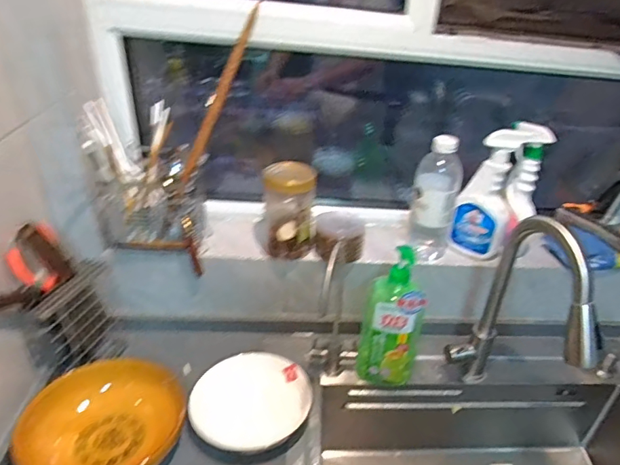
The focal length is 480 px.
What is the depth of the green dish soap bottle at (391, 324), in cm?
88.0
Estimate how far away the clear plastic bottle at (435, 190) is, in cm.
94.2
